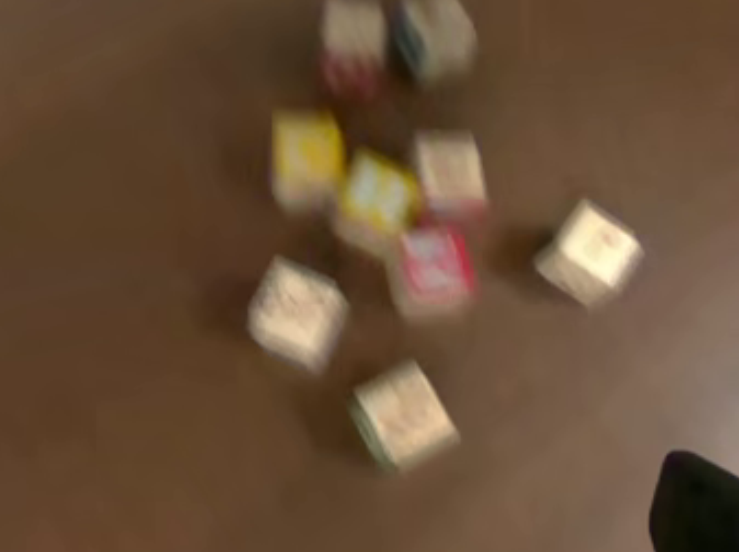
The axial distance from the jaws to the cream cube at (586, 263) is 8.7 in.
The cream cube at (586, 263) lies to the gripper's right.
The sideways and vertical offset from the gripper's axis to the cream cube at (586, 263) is 5.1 in right and 3.2 in down.
